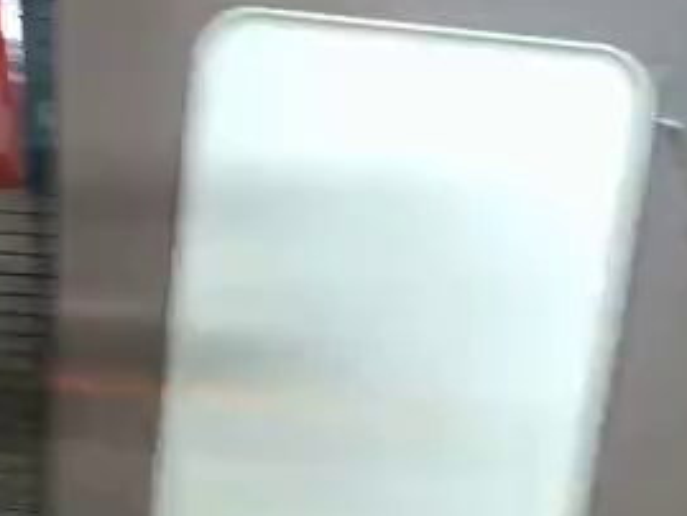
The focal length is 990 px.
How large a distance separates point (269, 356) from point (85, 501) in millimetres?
156

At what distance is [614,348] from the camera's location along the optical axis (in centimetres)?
61.5

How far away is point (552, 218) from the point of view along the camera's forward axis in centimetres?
60.4

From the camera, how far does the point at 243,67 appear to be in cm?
59.0

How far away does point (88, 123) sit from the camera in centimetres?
59.4

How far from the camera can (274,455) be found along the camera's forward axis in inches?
24.53

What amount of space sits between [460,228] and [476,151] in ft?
0.153

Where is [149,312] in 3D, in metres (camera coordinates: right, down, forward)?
(-0.122, 0.034, 0.610)

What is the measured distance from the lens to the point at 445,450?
623 mm

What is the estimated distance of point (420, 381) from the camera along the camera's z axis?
2.024 feet

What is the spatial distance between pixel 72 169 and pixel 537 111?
281 mm

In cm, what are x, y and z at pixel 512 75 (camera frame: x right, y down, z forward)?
(9.8, -10.7, 59.2)

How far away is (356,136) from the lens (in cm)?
59.6

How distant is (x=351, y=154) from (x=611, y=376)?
0.210 metres

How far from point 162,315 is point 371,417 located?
146mm

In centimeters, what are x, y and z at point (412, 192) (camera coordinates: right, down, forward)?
(4.0, -3.9, 60.1)

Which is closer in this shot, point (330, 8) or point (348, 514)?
point (330, 8)

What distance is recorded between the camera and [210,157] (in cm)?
59.7

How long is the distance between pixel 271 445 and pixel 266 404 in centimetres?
2.7
